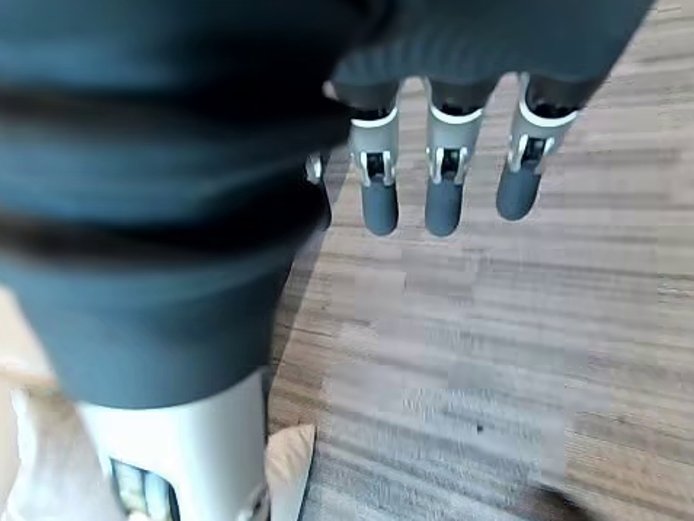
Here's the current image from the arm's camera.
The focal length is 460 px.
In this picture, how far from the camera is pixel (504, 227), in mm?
around 734 millimetres
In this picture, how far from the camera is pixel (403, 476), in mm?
around 656 millimetres
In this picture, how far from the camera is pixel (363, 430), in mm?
around 720 millimetres
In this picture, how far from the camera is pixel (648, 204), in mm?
around 636 millimetres
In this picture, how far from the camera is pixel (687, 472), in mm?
around 489 millimetres
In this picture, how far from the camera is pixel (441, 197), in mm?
around 181 millimetres
